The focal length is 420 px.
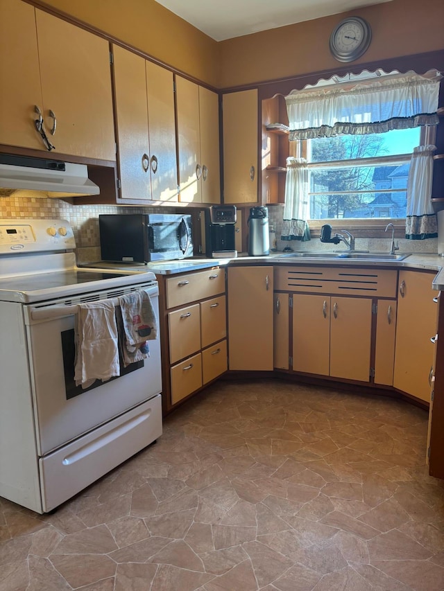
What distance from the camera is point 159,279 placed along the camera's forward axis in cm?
241

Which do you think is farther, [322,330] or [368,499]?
[322,330]

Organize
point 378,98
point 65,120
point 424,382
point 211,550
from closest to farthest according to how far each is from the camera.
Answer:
point 211,550, point 65,120, point 424,382, point 378,98

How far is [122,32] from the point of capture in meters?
2.43

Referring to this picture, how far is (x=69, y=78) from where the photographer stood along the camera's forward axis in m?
2.12

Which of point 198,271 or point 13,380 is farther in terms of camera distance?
point 198,271

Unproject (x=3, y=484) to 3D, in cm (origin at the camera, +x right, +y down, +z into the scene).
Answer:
(-95, 82, 185)

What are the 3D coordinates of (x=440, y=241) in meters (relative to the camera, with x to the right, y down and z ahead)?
(1.50, -0.37, 2.90)

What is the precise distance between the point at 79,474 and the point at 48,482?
0.16 m

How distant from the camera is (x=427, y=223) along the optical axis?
2.90 metres

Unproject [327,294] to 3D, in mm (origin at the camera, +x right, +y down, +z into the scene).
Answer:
(715, -9, 2883)

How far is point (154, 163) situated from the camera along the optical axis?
271 cm

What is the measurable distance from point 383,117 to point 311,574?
2891 mm

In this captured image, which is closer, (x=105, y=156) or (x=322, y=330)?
(x=105, y=156)

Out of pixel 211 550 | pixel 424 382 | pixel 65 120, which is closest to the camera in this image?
pixel 211 550

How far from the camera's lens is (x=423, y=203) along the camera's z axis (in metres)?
2.91

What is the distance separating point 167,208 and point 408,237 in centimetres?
182

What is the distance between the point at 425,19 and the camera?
8.84 ft

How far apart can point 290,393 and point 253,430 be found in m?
0.62

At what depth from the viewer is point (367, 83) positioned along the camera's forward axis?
309cm

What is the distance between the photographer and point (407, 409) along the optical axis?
267 cm

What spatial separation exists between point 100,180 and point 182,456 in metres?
1.62

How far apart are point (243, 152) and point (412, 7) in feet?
4.64
